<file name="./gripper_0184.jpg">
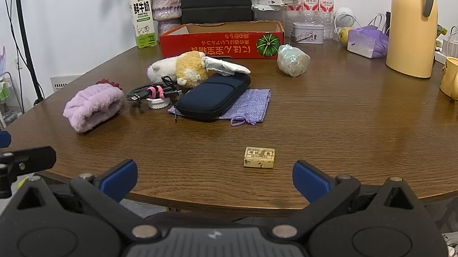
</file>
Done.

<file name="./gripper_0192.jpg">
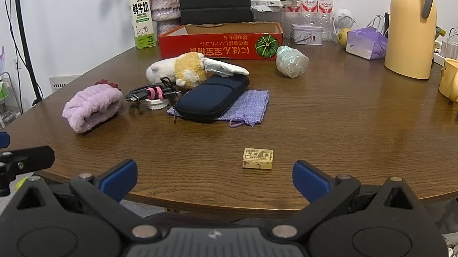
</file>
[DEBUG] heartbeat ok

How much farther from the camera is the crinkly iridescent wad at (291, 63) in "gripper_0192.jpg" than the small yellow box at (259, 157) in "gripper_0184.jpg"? 8.1 inches
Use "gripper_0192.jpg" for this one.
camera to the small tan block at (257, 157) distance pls 9.3 inches
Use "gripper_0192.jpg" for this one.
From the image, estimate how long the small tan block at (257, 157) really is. 1.2 inches
